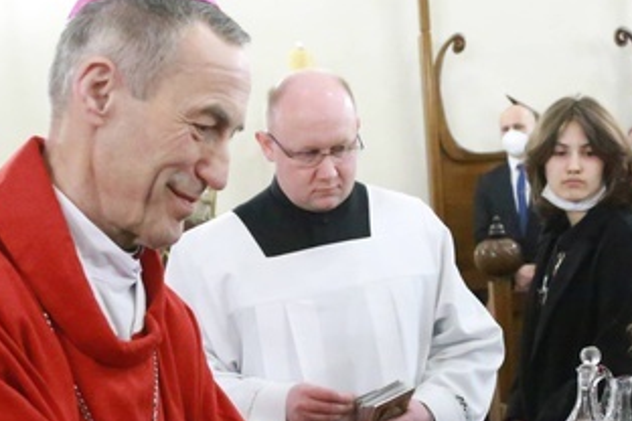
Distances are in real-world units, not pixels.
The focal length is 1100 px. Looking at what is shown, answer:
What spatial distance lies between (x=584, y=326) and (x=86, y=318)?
2091 mm

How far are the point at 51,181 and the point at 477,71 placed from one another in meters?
7.04

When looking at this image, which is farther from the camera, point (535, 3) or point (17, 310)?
point (535, 3)

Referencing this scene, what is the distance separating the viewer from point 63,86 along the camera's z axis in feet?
5.43

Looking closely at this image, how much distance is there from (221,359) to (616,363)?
3.73ft

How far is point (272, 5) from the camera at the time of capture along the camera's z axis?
8228 mm

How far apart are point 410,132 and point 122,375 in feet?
22.5

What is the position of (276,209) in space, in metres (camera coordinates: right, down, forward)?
(-0.11, 0.00, 3.10)

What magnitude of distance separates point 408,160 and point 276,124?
17.8 ft

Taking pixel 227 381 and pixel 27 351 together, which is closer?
pixel 27 351

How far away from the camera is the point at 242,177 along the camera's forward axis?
8201mm

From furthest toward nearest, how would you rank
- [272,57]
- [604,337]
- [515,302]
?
[272,57], [515,302], [604,337]

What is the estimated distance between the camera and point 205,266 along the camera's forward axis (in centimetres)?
305

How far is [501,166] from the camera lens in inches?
301

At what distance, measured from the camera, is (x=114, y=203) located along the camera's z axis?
1.60 meters

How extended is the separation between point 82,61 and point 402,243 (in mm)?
1598

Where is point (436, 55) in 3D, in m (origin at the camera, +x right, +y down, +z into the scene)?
(0.90, -1.14, 8.32)

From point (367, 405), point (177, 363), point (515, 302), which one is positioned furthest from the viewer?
point (515, 302)

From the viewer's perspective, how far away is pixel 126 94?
5.22ft

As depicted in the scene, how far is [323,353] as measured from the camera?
297 cm

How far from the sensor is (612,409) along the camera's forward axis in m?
2.07

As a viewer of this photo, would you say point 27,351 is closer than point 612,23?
Yes

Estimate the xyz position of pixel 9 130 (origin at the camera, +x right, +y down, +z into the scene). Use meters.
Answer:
(-2.20, -0.56, 8.02)
